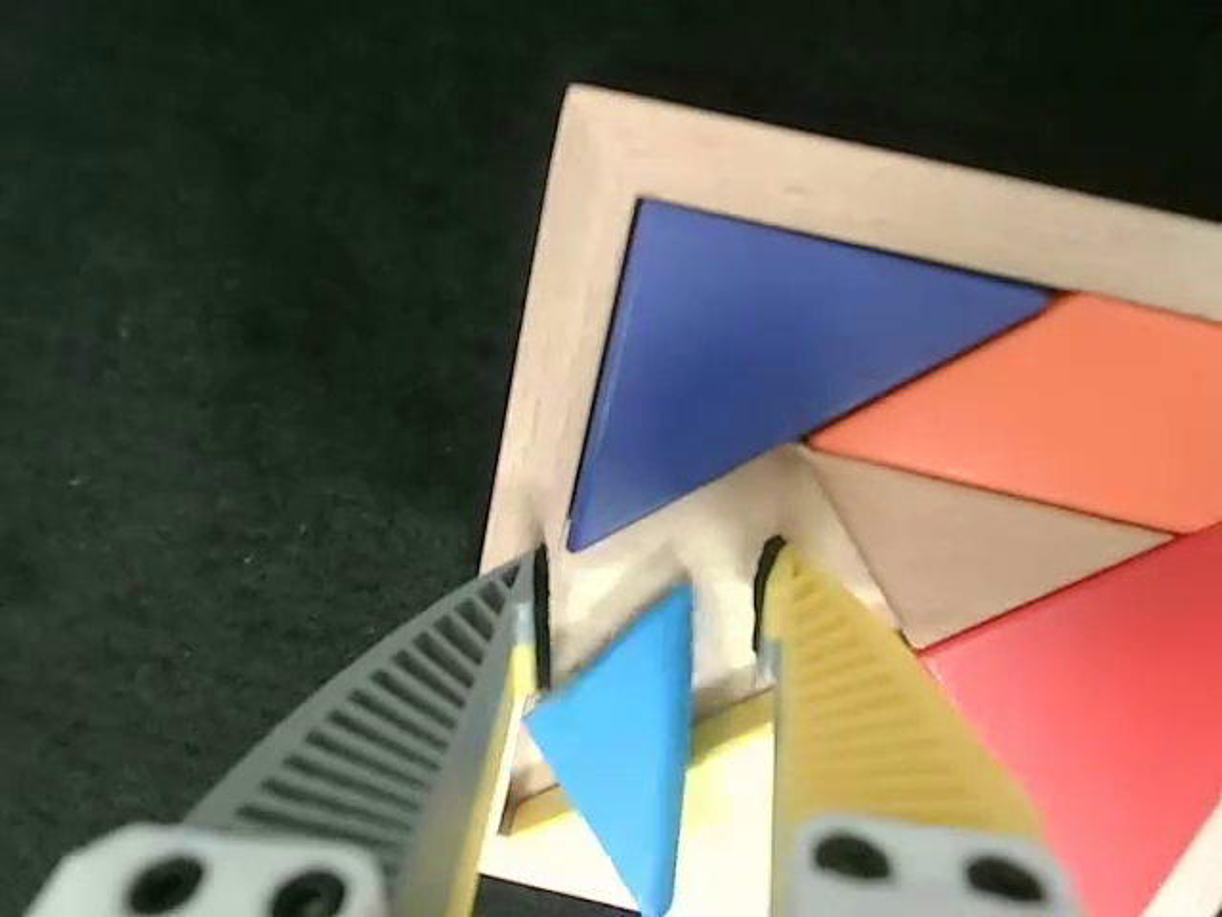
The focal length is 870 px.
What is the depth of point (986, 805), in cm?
8.0
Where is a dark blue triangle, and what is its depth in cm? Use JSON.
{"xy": [764, 352], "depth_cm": 10.9}
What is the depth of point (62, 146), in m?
0.113
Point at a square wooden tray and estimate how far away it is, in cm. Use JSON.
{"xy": [564, 268], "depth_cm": 10.8}
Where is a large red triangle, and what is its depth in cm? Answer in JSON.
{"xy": [1108, 709], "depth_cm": 12.2}
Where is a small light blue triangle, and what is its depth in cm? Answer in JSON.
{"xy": [631, 747], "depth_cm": 12.7}
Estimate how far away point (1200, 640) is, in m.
0.117
